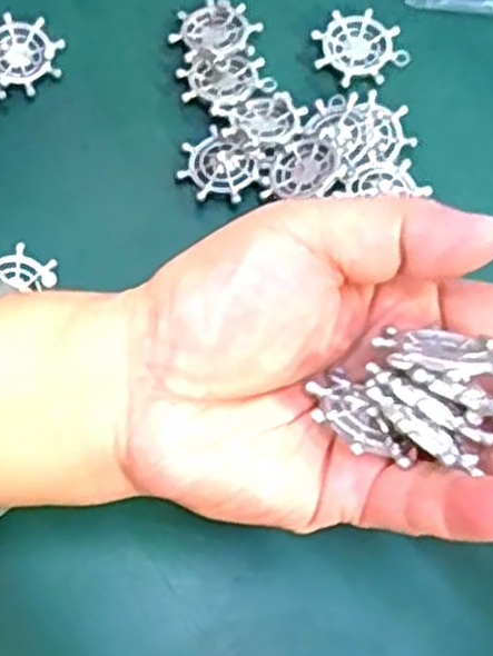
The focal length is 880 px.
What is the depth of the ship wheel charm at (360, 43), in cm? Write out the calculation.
Edges: (316, 59), (410, 59)
Actual span: about 3.5 cm
Apparent span = 410 - 316 = 94 px
Depth = focal length * actual span / apparent span = 880 * 3.5 / 94 = 32.8 cm
